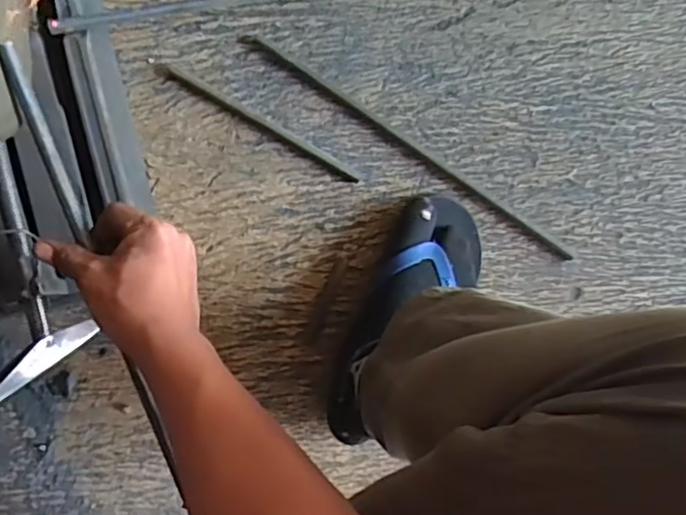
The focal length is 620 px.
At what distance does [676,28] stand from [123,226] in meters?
0.637

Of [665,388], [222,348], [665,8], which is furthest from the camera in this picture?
[665,8]

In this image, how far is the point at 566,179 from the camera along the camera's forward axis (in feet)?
2.209

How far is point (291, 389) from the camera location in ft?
2.086

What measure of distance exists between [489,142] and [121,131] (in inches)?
14.78

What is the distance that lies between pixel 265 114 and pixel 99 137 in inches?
6.57

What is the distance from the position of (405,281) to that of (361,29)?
0.897ft

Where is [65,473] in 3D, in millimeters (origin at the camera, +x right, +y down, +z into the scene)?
(-270, 211, 605)

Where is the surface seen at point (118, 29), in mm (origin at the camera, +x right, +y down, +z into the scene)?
(-227, -230, 627)

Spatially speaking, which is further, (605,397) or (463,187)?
(463,187)

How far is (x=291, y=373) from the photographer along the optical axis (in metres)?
0.636

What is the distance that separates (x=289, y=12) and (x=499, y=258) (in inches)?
13.43

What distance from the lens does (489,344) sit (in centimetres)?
33.3

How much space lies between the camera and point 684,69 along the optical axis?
2.279 ft

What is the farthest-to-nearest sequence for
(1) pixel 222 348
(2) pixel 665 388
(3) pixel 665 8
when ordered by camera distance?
1. (3) pixel 665 8
2. (1) pixel 222 348
3. (2) pixel 665 388

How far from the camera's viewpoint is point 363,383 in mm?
513

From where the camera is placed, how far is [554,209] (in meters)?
0.668

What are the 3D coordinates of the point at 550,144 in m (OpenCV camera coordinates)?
(0.225, -0.122, 0.674)

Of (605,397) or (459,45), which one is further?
(459,45)

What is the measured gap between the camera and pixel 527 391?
0.906ft

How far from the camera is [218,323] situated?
62.8 cm

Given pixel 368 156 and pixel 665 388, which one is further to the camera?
pixel 368 156

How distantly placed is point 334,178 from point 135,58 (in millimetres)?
234
